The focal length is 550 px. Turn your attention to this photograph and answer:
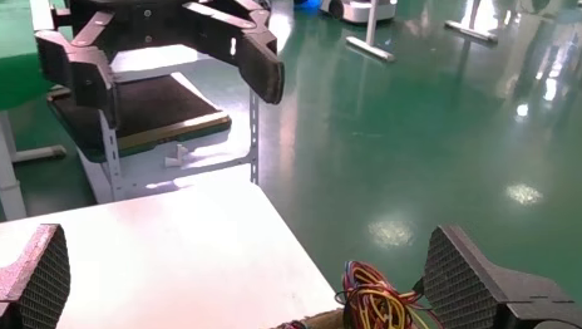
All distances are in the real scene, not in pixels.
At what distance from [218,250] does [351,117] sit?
216.6cm

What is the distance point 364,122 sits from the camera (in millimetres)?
2974

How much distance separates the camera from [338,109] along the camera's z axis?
3.116 m

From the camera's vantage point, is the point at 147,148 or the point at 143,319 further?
the point at 147,148

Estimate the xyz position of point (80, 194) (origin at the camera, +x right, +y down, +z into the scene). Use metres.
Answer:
(-0.862, 0.119, 2.151)

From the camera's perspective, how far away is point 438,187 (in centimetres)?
244.2

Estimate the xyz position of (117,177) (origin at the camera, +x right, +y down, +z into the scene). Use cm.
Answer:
(-52.6, 3.9, 160.6)

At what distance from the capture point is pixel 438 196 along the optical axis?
7.789ft

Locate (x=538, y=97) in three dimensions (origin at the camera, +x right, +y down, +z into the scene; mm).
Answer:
(1381, -370, 3355)

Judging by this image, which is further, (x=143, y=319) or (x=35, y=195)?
(x=35, y=195)

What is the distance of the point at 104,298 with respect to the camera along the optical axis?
820 millimetres

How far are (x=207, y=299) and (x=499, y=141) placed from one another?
2326mm

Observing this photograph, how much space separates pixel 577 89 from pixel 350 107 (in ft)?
4.481

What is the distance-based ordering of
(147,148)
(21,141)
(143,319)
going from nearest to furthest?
(143,319) < (147,148) < (21,141)

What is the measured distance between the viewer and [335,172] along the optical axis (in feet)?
8.218

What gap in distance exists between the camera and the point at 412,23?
4644 mm

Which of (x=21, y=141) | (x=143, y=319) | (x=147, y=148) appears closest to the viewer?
(x=143, y=319)

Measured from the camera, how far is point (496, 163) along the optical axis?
2.641m

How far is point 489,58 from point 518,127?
1082mm

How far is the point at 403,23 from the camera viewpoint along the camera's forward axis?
15.234 feet

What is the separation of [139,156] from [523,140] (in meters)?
1.972

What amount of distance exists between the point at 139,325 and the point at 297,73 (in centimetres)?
295.2

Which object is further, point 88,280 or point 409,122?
point 409,122
